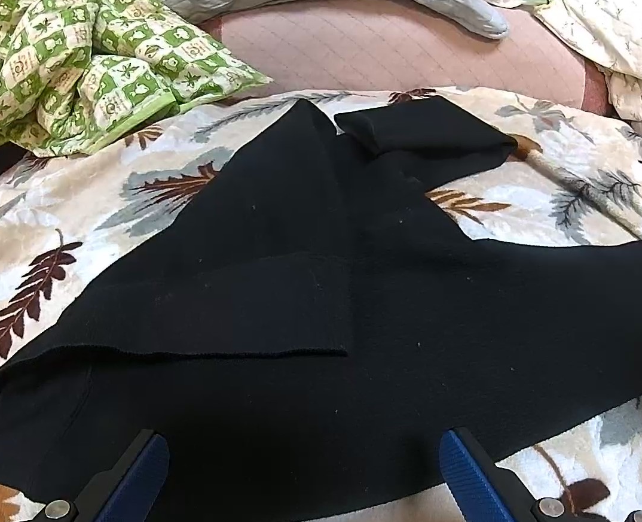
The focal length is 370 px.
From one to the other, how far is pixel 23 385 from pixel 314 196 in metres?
0.20

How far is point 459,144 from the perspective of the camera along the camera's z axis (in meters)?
0.31

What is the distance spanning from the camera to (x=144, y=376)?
0.476 feet

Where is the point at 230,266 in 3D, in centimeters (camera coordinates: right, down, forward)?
(-4.7, 0.2, 19.3)

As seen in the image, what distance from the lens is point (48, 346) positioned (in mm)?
144

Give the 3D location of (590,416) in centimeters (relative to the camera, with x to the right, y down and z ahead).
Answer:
(12.2, 6.1, 12.2)

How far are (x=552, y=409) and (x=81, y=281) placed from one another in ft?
0.94

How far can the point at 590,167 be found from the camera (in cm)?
31.0

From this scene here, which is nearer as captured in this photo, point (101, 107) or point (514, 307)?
point (514, 307)

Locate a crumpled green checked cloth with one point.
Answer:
(60,45)

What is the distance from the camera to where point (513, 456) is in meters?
0.12

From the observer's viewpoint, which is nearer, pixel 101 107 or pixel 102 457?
pixel 102 457

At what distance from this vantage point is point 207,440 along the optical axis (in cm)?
12.6

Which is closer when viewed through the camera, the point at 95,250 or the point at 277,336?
the point at 277,336

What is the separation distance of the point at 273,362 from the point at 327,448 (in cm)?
4.3

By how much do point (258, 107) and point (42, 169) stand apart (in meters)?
0.32

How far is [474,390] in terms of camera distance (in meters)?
0.14

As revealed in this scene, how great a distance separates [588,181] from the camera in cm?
28.8
